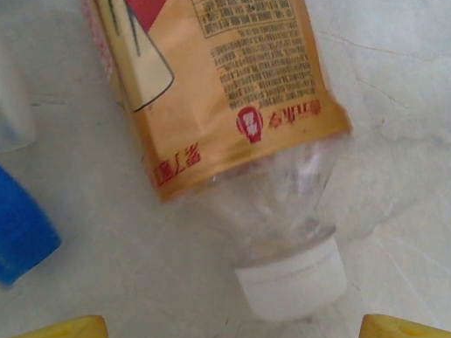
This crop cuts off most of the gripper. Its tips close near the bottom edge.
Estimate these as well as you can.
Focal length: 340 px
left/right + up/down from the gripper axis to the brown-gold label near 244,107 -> right: 0.2 centimetres / up: 5.9 centimetres
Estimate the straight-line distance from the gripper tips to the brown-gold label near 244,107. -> roughly 5.9 centimetres
